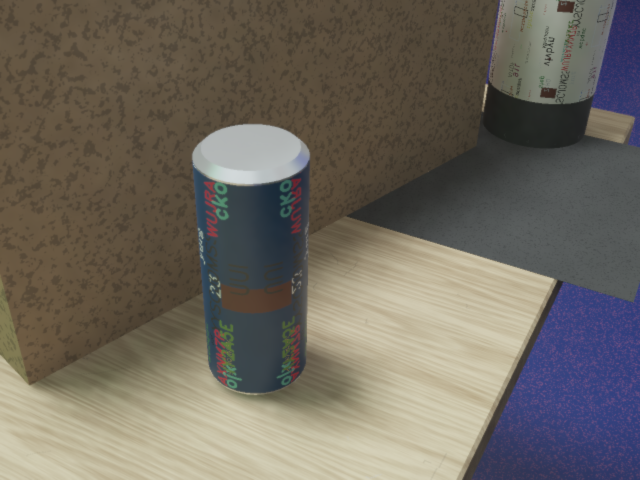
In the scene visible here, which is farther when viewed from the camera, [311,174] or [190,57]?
[311,174]

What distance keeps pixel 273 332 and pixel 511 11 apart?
36.0 centimetres

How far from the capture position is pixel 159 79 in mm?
385

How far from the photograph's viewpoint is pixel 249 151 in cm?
34.5

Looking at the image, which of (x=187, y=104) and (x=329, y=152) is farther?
(x=329, y=152)

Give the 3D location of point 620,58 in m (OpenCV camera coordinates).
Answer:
(0.968, -0.585, 2.501)

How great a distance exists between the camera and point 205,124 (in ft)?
1.38

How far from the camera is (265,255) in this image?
35.2 cm

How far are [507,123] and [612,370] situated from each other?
0.81m

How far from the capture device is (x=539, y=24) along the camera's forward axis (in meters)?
0.59

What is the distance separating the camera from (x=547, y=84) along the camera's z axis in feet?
2.01

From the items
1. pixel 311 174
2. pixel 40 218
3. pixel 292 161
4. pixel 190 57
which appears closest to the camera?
pixel 292 161

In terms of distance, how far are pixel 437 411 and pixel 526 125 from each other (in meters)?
0.32

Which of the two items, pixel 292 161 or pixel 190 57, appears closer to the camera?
pixel 292 161

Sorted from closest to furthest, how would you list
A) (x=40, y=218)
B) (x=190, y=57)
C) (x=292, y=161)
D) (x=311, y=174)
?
1. (x=292, y=161)
2. (x=40, y=218)
3. (x=190, y=57)
4. (x=311, y=174)

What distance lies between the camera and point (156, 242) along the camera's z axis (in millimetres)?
430

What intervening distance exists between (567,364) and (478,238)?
0.87m

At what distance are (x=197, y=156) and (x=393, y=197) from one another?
254 millimetres

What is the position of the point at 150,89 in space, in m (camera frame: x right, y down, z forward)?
(-0.084, -0.074, 0.384)

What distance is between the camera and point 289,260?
1.185 ft

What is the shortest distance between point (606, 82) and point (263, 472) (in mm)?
2238

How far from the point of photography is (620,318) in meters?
1.42

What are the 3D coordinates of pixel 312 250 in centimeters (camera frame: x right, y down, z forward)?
(-0.5, 0.7, 51.6)
